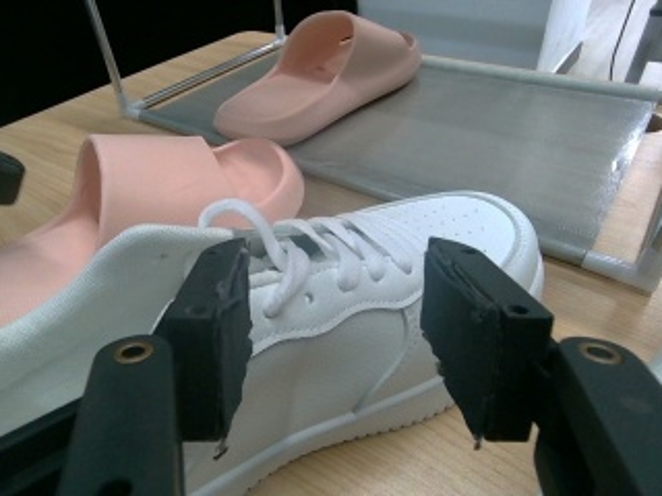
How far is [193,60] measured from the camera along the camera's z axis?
593mm

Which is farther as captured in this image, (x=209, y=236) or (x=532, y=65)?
(x=532, y=65)

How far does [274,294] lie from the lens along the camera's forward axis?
0.133m

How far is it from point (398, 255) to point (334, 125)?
270 millimetres

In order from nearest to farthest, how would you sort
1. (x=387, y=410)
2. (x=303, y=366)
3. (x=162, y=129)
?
(x=303, y=366), (x=387, y=410), (x=162, y=129)

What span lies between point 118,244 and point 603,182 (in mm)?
322

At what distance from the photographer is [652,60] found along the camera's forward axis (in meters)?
1.466

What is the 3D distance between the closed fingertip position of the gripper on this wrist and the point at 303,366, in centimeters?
4.7

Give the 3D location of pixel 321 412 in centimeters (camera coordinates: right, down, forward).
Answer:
(-0.4, 5.9, 16.2)

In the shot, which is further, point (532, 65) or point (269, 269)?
point (532, 65)

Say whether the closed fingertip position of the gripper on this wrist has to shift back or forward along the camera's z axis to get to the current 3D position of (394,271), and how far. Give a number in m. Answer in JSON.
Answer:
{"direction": "forward", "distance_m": 0.054}

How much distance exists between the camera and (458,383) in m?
0.085

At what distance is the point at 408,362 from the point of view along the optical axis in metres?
0.169

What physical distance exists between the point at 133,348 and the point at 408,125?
37.5cm

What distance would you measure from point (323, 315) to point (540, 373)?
0.263 feet

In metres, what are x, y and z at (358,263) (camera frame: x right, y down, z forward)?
(0.010, 0.006, 0.161)

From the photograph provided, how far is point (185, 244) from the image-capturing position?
154 mm

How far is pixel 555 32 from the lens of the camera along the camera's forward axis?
1675 millimetres

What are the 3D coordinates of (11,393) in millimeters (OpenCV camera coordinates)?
(-121, 55, 161)

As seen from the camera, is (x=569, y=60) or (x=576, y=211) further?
(x=569, y=60)

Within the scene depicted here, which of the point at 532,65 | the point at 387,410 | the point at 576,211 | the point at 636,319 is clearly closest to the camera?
the point at 387,410

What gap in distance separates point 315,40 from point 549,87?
23.2cm

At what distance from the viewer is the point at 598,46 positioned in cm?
227.7

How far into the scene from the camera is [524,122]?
400mm

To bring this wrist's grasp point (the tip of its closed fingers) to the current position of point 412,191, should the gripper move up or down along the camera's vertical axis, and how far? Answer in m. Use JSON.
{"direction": "up", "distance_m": 0.047}

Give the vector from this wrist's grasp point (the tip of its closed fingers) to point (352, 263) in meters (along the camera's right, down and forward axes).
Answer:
(0.007, -0.001, 0.046)

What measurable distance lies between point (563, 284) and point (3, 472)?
10.51 inches
